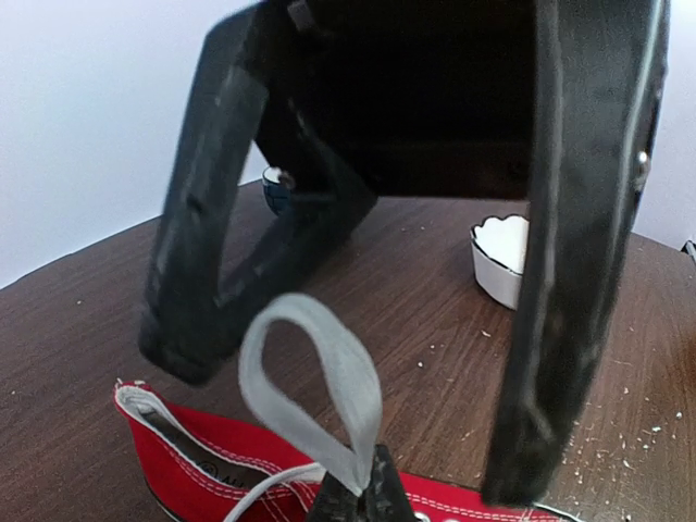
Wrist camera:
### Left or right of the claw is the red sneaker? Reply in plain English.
Horizontally, the red sneaker is offset from the gripper to the left.

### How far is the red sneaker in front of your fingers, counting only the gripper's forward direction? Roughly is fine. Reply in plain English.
The forward offset of the red sneaker from the gripper's fingertips along the gripper's pointing direction is 17 mm.

